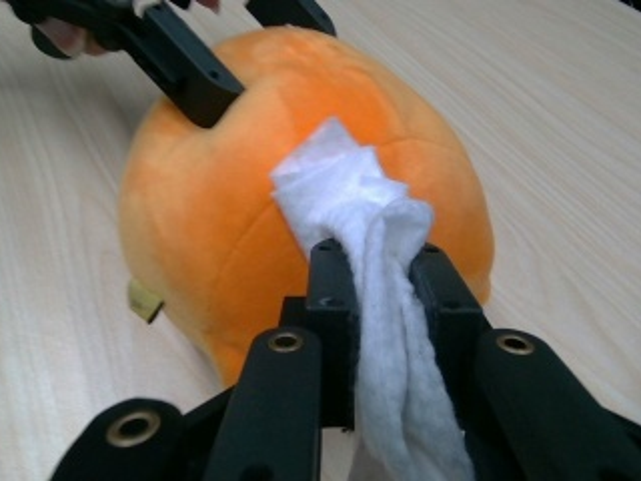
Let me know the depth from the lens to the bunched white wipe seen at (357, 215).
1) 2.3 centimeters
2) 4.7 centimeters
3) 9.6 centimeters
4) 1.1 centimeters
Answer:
3) 9.6 centimeters
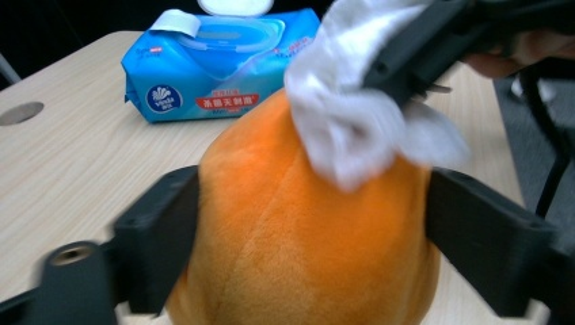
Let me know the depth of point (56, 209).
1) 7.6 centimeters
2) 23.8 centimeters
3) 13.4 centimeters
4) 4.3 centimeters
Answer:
2) 23.8 centimeters
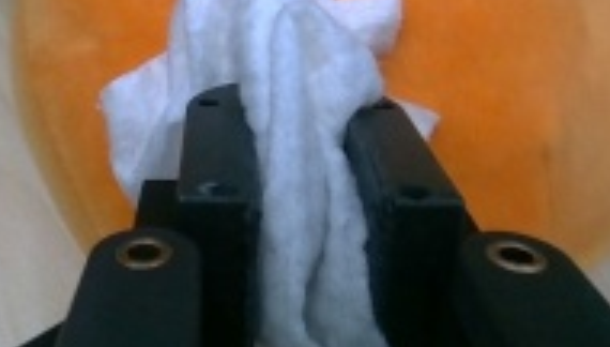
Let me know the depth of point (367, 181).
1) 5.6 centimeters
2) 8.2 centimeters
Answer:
2) 8.2 centimeters
